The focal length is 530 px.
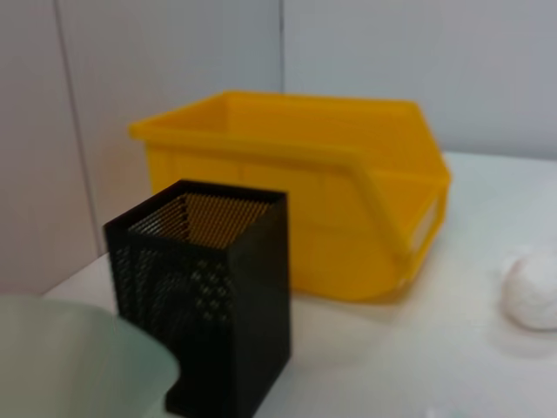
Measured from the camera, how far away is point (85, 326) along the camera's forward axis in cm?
28.8

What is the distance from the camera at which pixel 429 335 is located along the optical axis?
352mm

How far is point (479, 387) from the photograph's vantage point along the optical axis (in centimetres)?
30.7

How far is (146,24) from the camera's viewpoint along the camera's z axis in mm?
479

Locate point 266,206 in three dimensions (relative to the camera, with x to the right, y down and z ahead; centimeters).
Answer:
(-0.3, -0.3, 29.7)

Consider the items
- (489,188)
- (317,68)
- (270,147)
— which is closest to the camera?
(270,147)

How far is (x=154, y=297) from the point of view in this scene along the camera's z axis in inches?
10.51

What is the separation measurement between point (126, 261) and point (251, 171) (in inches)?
5.11

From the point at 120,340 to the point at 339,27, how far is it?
0.563m

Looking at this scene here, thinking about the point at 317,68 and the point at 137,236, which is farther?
the point at 317,68

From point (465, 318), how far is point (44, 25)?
1.182ft

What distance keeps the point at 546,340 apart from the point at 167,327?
0.790 ft

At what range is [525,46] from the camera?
2.103ft

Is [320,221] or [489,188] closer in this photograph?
[320,221]

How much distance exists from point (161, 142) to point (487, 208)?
33.3 cm

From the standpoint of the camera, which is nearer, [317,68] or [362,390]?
[362,390]

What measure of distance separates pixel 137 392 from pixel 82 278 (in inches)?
8.10

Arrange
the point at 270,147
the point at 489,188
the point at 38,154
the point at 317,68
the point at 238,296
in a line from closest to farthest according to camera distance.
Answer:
the point at 238,296 < the point at 270,147 < the point at 38,154 < the point at 489,188 < the point at 317,68

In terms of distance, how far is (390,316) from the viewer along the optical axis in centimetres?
37.2

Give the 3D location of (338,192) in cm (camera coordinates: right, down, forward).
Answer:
(4.2, -1.3, 34.2)

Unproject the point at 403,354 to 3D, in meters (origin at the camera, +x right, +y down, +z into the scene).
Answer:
(0.082, 0.090, 0.335)

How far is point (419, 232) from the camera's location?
371 millimetres

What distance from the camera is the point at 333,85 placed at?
2.437 ft
